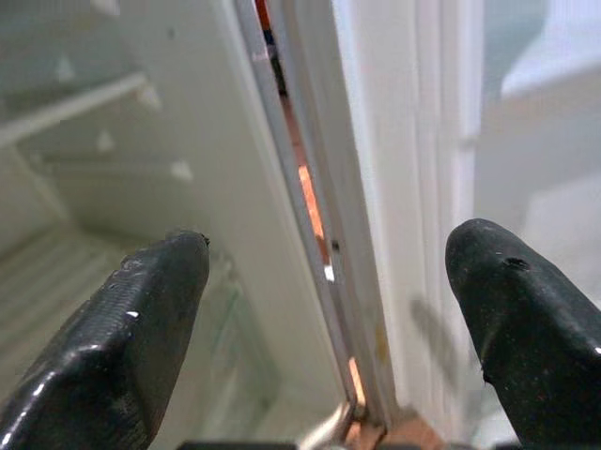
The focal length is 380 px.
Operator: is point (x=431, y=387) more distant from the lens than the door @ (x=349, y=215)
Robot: Yes.
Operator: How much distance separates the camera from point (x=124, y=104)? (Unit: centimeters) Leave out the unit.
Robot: 32.0
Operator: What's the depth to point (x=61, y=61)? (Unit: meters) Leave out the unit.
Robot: 0.320
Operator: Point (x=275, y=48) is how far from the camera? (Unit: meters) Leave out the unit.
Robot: 0.251
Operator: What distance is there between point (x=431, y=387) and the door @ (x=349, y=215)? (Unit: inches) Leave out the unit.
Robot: 7.3
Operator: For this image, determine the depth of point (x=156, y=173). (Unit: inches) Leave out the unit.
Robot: 14.3
